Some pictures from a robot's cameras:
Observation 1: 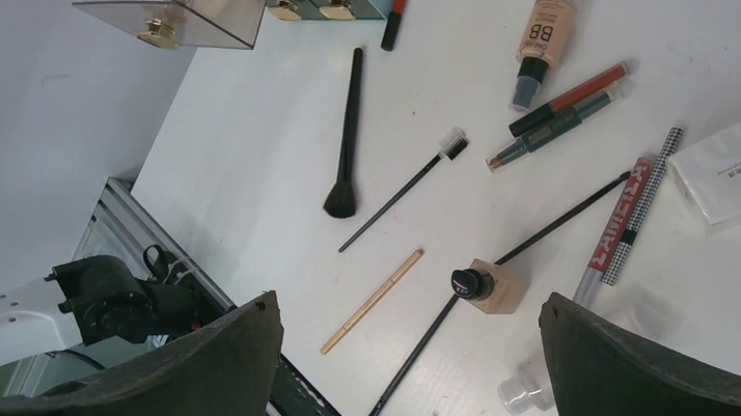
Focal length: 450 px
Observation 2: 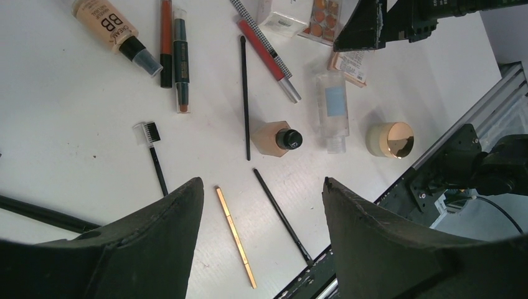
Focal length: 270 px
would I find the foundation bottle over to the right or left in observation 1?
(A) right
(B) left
A
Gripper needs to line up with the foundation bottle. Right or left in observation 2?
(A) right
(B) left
B
